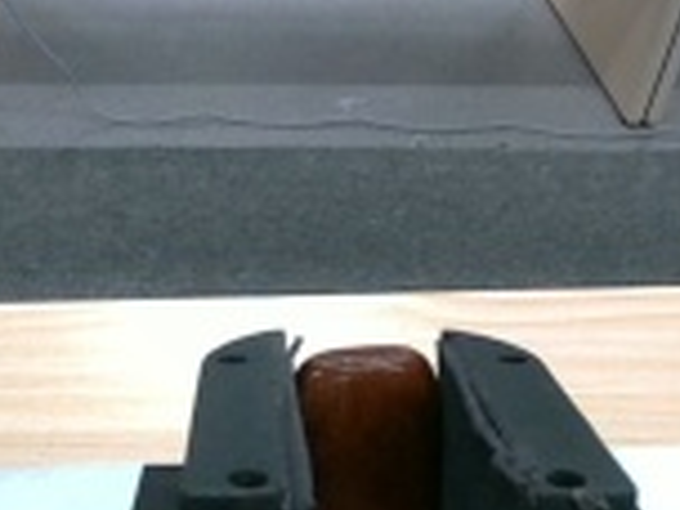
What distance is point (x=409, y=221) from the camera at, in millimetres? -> 1502 millimetres
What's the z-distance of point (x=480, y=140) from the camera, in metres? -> 1.70 metres
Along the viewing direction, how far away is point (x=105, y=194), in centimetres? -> 148 centimetres
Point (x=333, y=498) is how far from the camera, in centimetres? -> 9 centimetres
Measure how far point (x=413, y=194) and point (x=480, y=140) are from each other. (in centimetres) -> 21 centimetres
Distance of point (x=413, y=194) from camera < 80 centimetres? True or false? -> false
